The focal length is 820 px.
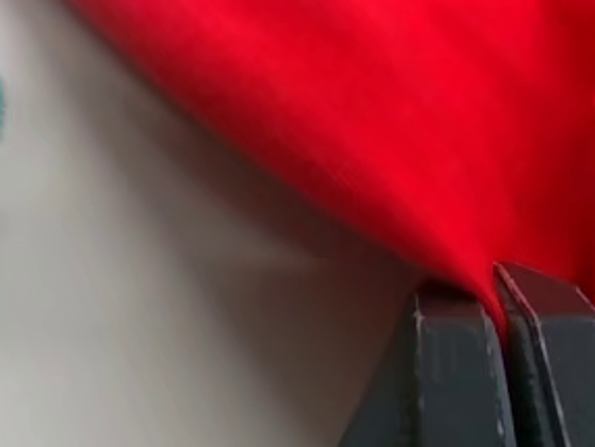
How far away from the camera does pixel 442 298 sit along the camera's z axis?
0.076 m

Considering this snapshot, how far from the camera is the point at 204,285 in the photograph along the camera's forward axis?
11.0cm

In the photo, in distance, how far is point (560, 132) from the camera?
0.128 meters

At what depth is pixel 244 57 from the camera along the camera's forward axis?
9.7 centimetres

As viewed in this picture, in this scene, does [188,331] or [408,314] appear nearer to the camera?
[408,314]

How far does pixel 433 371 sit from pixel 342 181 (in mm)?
27

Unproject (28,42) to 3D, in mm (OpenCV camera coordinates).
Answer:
(-39, -27, 125)

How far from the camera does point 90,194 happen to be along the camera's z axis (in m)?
0.116

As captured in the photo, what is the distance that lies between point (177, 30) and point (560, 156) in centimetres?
6.1

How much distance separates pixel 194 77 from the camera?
98mm

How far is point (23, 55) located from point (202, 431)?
6.2cm

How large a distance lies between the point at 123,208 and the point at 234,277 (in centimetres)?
1.8

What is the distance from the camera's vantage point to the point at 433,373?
0.066 m

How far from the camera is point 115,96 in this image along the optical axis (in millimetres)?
123

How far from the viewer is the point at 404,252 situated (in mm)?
84

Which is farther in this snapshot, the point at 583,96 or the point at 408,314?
the point at 583,96

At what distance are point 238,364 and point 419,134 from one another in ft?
0.121

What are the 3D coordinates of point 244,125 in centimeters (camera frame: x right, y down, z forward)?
(-0.6, -1.1, 9.4)

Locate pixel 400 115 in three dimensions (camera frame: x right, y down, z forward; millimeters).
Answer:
(13, -14, 102)

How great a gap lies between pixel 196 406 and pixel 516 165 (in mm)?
57

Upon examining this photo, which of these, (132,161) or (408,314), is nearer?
(408,314)
